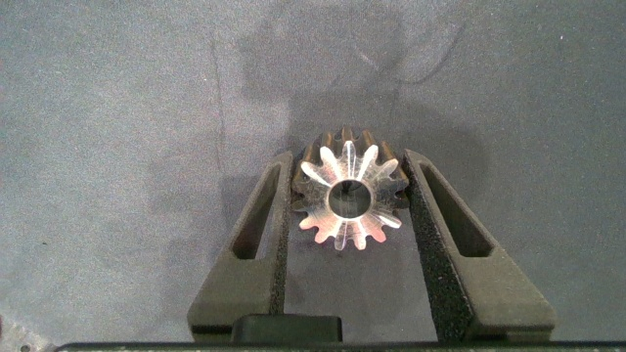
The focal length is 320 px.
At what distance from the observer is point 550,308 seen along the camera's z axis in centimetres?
6.4

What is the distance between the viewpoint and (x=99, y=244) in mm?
156

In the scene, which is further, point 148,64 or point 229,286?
point 148,64

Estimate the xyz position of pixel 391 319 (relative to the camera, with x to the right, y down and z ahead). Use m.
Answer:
(0.038, 0.073, 0.162)

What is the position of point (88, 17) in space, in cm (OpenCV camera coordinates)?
(-8.6, -6.0, 11.8)

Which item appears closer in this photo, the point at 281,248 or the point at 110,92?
the point at 281,248

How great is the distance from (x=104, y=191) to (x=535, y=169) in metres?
0.19

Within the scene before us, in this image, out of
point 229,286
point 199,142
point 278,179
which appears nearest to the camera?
point 229,286

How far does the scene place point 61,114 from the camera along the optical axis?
13.3 cm

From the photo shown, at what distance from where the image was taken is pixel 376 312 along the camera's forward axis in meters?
0.16

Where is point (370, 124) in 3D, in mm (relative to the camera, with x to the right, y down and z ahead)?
(21, -21, 126)

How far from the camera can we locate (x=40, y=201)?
0.487 feet

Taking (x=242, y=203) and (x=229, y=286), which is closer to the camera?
(x=229, y=286)

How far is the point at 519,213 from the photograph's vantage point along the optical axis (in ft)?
0.45

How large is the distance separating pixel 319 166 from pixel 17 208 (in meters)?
0.15

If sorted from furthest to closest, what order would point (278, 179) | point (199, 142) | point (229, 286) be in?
point (199, 142) > point (278, 179) > point (229, 286)

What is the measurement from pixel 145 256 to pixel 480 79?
0.17 m

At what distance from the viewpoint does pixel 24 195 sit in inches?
5.81

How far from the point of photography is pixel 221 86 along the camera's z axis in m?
0.12

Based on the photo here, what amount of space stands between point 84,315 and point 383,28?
20.9 cm

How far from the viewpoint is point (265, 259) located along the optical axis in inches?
2.93

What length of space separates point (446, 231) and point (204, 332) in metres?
0.06

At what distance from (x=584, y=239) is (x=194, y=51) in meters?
0.18
